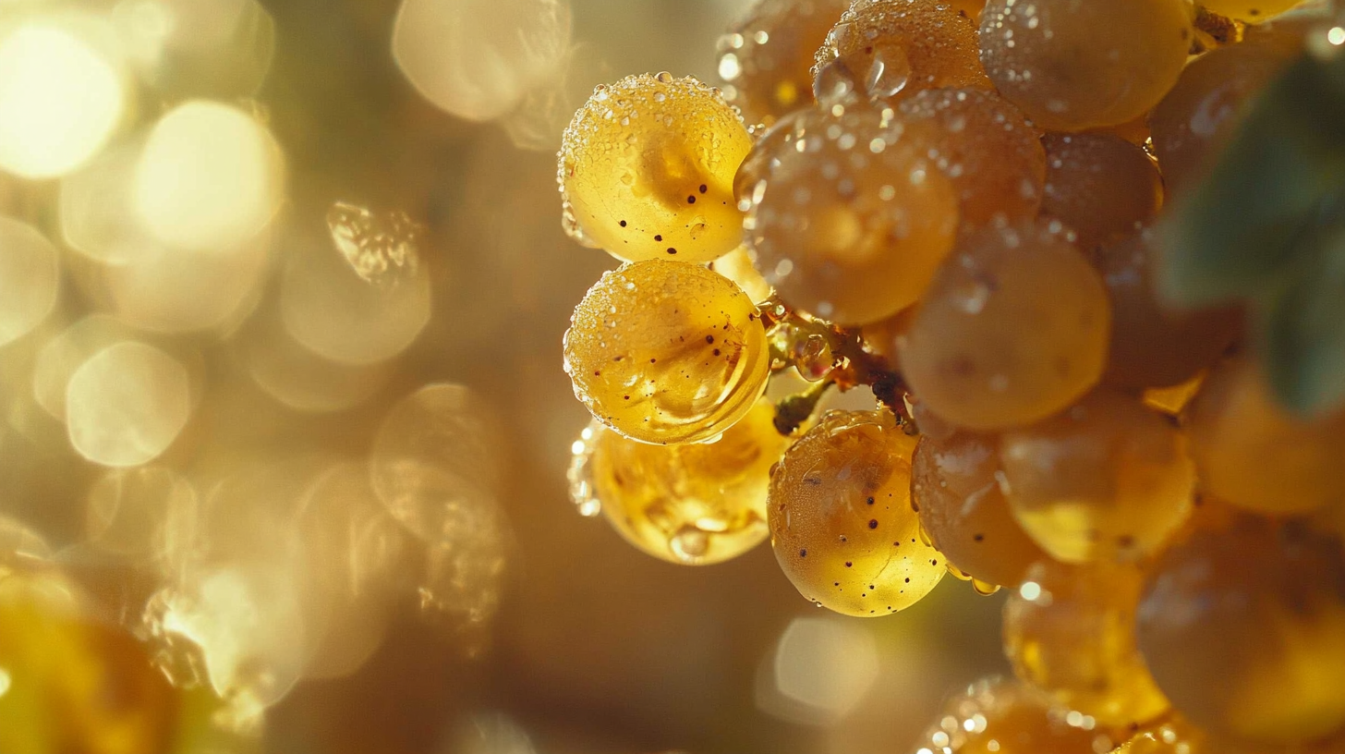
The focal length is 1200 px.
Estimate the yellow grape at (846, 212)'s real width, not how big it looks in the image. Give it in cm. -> 1.7 centimeters
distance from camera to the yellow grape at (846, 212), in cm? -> 9.0 centimeters
